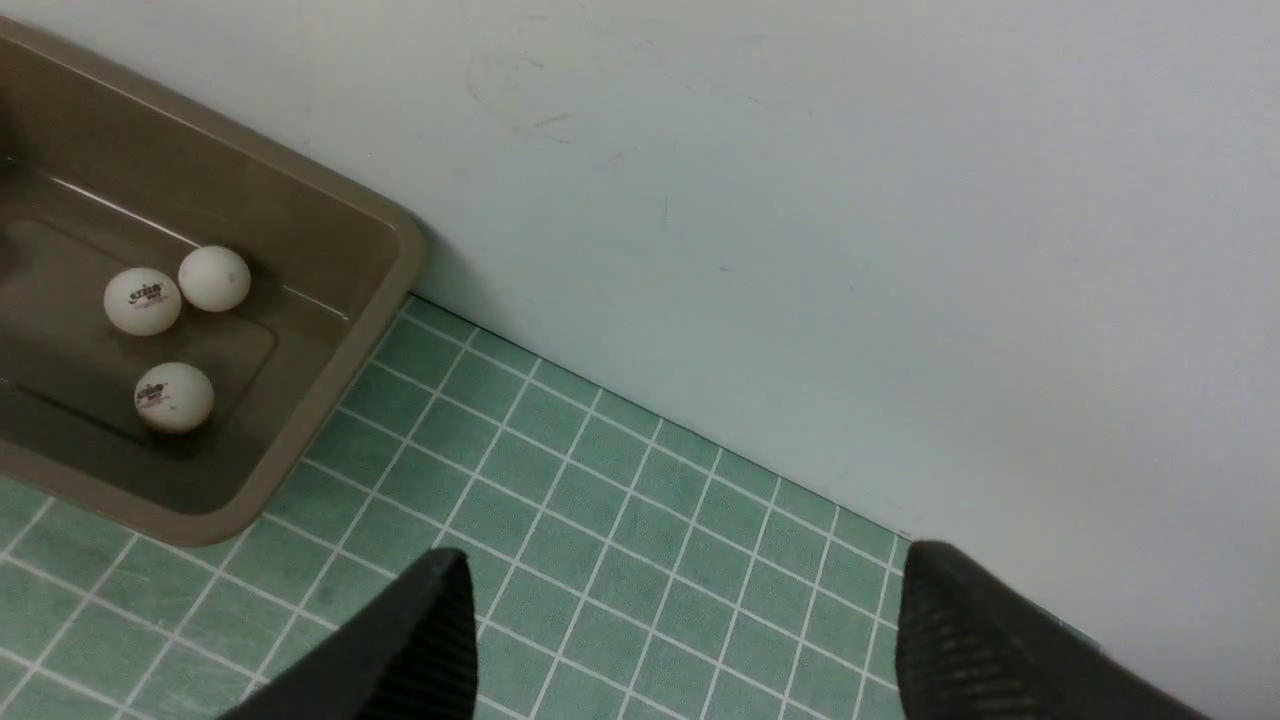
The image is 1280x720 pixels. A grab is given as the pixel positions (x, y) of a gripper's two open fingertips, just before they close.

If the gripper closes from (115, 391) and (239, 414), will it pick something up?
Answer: Yes

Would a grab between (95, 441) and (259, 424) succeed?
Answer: No

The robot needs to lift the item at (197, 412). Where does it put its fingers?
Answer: [[118, 419], [232, 395]]

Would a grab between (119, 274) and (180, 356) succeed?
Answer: Yes

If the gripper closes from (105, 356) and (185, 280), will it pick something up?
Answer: No

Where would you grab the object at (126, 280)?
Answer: [[117, 268], [176, 367]]

